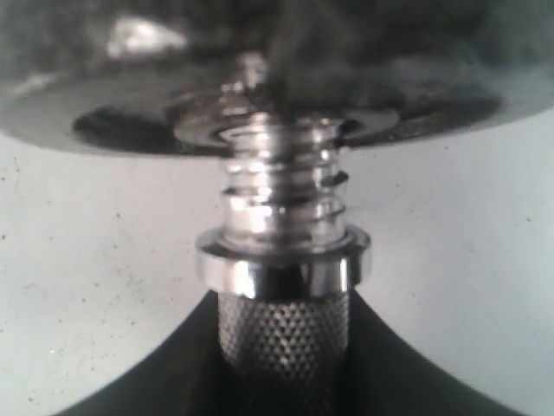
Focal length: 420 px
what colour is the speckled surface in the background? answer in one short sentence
it's a pale grey-white.
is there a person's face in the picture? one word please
no
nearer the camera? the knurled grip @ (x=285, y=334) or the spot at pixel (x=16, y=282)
Going with the knurled grip @ (x=285, y=334).
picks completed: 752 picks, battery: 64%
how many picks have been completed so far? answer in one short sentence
752 picks have been completed.
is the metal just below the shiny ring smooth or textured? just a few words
textured, with a dotted pattern
